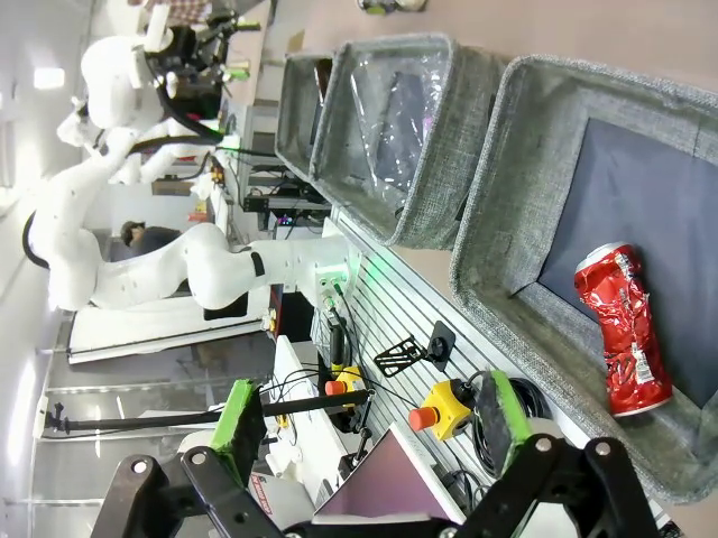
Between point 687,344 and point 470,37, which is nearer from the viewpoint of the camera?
point 687,344

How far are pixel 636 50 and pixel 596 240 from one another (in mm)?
172

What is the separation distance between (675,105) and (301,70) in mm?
780

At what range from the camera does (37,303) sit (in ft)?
10.070

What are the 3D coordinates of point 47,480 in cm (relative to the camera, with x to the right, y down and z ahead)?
(-222.0, 145.1, 202.1)

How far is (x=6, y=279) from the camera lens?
8.063 ft

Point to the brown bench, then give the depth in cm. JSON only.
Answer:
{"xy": [585, 28], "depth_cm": 28.7}

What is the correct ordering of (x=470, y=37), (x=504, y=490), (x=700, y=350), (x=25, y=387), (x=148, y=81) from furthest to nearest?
(x=25, y=387)
(x=148, y=81)
(x=470, y=37)
(x=700, y=350)
(x=504, y=490)

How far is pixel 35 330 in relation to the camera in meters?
2.970

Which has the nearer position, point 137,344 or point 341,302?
point 341,302

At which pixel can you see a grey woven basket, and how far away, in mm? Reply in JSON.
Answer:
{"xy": [494, 202], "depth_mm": 341}

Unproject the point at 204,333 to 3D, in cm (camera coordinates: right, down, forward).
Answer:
(-146.4, 53.7, 365.0)

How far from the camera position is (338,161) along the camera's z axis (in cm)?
62.1

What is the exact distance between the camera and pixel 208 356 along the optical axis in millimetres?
3652

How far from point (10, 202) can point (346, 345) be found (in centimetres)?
336.2

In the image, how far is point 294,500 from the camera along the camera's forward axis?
3.537 ft

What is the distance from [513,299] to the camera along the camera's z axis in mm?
381

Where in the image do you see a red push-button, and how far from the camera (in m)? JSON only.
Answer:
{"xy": [421, 418], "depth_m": 0.637}

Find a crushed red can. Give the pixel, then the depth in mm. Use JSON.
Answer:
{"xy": [624, 335], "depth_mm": 247}

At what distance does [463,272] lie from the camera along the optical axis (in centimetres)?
36.2

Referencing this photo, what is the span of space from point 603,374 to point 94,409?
3.583 metres

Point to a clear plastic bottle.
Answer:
(388, 123)
